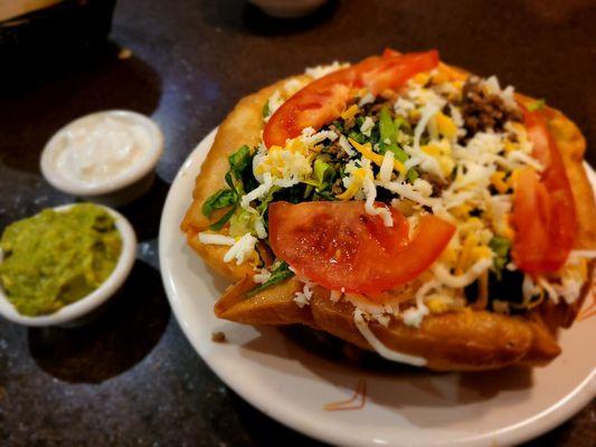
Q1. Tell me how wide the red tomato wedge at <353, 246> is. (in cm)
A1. Roughly 3.3cm.

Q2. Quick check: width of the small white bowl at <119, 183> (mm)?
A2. About 62mm across.

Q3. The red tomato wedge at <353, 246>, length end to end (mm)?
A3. close to 63mm

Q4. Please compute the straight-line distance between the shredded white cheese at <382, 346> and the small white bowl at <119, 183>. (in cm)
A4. Best guess: 18.1cm.

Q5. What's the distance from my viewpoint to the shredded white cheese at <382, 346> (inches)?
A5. Around 11.5in.

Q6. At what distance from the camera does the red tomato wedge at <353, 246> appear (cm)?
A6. 29.5cm or so.

